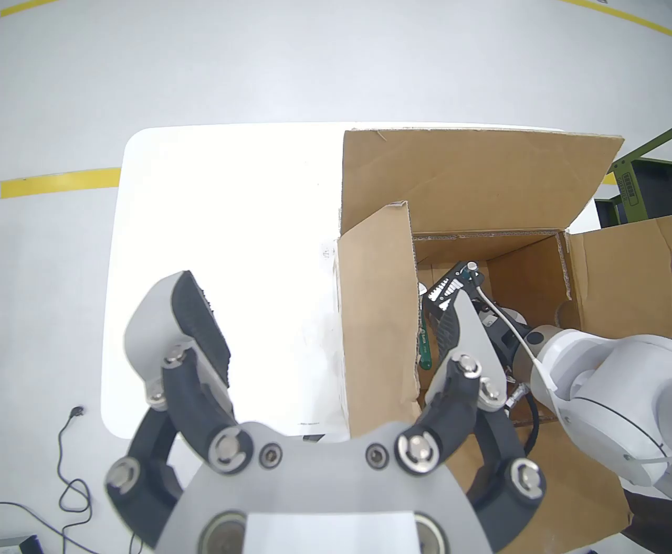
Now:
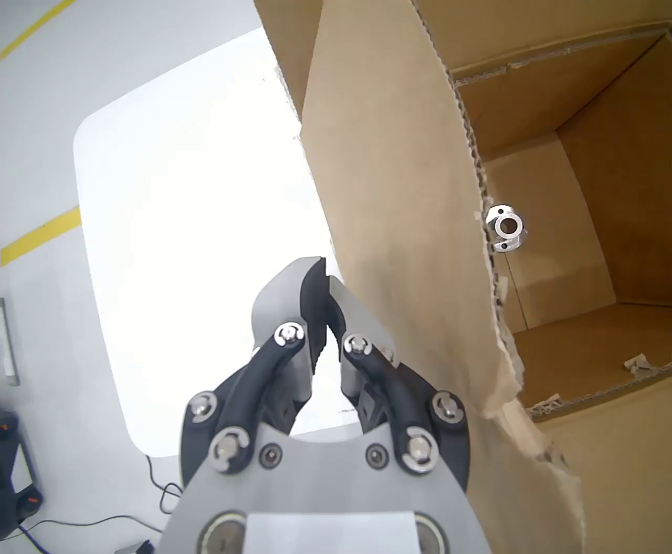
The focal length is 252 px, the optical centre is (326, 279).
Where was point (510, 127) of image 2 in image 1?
[456, 256]
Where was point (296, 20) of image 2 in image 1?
[359, 193]
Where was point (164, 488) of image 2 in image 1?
[69, 482]
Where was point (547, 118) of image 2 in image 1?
[480, 255]
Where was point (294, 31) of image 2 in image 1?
[355, 197]
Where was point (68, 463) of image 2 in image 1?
out of view
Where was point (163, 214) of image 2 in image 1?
[196, 233]
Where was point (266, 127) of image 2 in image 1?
[298, 196]
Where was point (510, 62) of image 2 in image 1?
[459, 234]
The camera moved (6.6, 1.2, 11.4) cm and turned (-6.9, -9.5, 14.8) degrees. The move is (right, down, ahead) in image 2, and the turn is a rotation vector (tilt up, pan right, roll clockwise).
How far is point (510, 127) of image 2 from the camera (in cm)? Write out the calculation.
Match in image 1: (456, 256)
Lens distortion: too large to triangulate
Estimated depth ≈ 25.5 cm
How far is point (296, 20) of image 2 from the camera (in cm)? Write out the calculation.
Match in image 1: (359, 193)
Lens distortion: too large to triangulate
Estimated depth ≈ 13.2 cm
